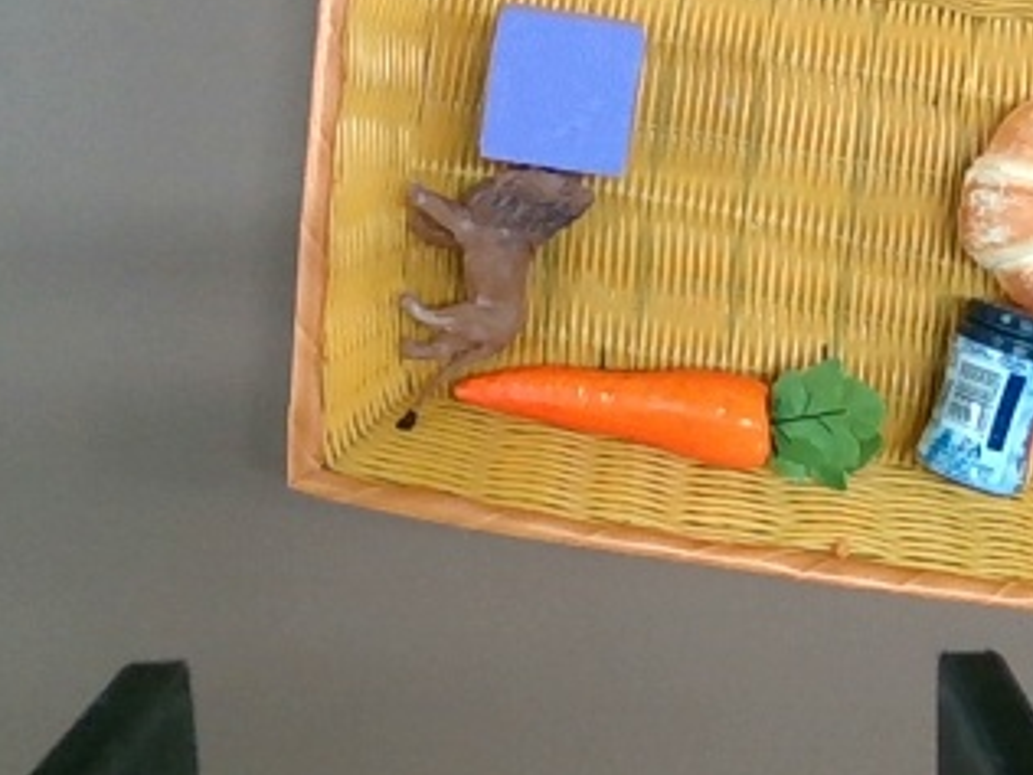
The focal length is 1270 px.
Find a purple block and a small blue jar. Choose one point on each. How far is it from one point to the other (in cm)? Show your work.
Purple block: at (563, 70), depth ~ 51.3 cm
Small blue jar: at (1008, 358), depth ~ 54.2 cm
Difference in the image plane ~ 22.3 cm
Depth difference = 54.2 - 51.3 = 2.9 cm
Straight-line distance = sqrt(difference in the image plane**2 + depth difference**2) = sqrt(22.3**2 + 2.9**2) = 22.5 cm
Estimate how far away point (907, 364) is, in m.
0.583
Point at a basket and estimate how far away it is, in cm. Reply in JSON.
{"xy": [848, 31], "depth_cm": 56.9}
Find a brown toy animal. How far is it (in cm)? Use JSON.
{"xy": [521, 207], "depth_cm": 55.0}
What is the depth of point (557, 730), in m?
0.601
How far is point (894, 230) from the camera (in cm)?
57.8
